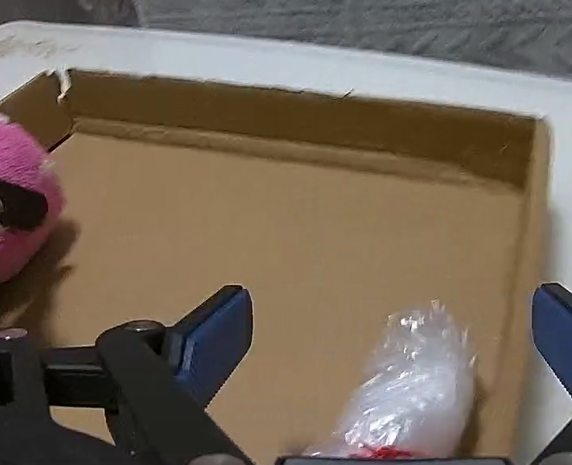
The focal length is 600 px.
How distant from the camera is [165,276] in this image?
27.1cm

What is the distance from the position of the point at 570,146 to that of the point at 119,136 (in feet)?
0.924

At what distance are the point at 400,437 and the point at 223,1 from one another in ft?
3.773

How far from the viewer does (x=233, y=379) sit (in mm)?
226

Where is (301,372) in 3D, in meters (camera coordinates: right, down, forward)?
(0.005, 0.053, 0.223)

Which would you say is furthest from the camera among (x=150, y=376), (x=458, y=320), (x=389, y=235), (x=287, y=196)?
(x=287, y=196)

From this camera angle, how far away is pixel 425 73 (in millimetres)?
425

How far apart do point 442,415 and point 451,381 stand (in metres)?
0.013

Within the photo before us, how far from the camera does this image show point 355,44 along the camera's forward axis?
1089 millimetres

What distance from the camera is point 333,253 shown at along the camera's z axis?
0.887ft

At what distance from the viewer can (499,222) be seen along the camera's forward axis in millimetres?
270

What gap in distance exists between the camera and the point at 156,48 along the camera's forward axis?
20.61 inches

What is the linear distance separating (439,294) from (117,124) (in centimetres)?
23.5

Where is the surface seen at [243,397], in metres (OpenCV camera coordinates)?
(-0.017, 0.062, 0.218)

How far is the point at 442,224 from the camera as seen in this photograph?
276mm

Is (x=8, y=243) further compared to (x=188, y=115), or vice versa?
(x=188, y=115)

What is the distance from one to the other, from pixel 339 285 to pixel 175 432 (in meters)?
0.188

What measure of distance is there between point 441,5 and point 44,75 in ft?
2.618

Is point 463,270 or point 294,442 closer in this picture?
point 294,442

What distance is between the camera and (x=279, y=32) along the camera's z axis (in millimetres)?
1152

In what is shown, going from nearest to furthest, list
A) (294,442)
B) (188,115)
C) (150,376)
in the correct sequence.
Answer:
(150,376) → (294,442) → (188,115)

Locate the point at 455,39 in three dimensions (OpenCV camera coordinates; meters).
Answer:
(0.295, -0.340, 0.988)

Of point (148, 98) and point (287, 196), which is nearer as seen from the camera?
point (287, 196)
